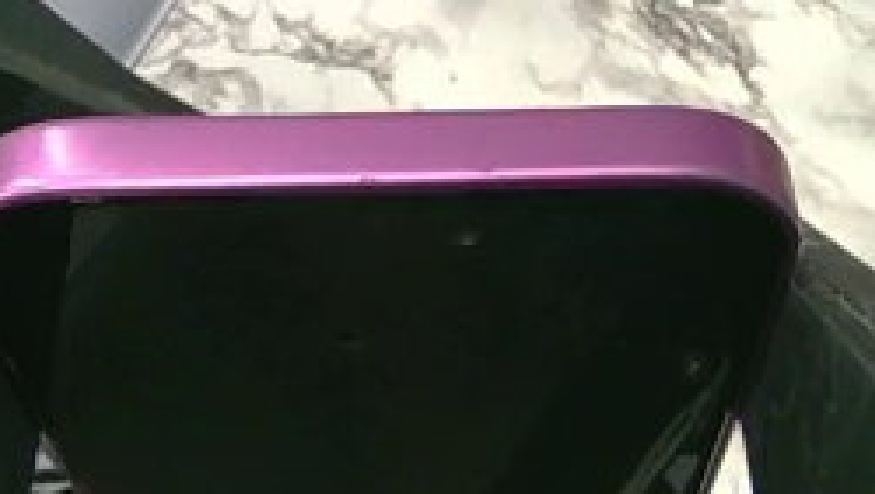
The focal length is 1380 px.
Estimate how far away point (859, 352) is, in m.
0.100
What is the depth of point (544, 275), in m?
0.116
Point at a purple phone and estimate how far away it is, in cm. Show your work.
Position in the image: (379, 401)
Opposite edges: (33, 417), (744, 400)
Apparent size = √((744 − 33)² + (417 − 400)²) = 711 px
Actual size ≈ 6.8 cm
Distance = focal length × actual size ÷ apparent size = 1380 × 6.8 ÷ 711 = 13.2 cm
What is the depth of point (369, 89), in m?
0.674
